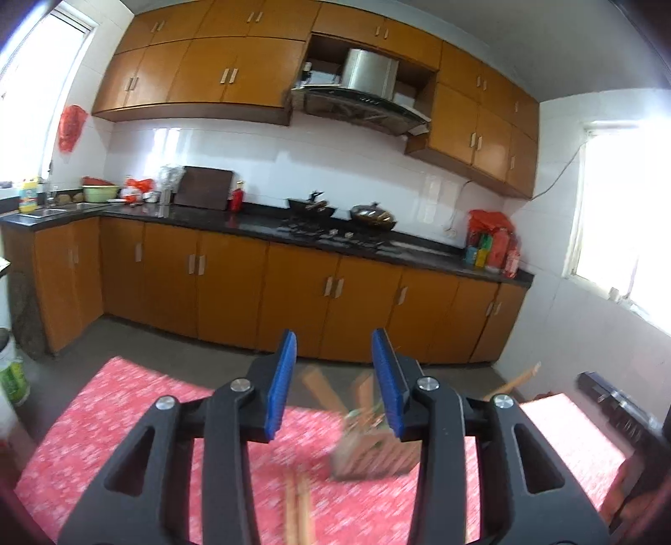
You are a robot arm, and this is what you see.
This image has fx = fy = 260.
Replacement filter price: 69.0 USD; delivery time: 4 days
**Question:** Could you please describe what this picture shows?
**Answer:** The picture shows a tiled kitchen with wooden-toned cabinets, a dark countertop holding cookware and other items, bright windows on both sides, and a black gripper with blue tips over a pink and white patterned surface in the foreground.

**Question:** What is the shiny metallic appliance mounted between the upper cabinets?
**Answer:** It is a kitchen range hood.

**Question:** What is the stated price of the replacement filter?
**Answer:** The stated price of the replacement filter is 69.0 USD.

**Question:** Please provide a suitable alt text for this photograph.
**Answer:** A wide-angle view of a kitchen with brown cabinets and dark countertops, seen past a black gripper with blue-tipped fingers above a pink patterned surface.

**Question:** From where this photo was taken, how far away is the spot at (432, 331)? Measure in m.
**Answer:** 1.58 m.

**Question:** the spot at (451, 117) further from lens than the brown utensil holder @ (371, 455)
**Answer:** Yes.

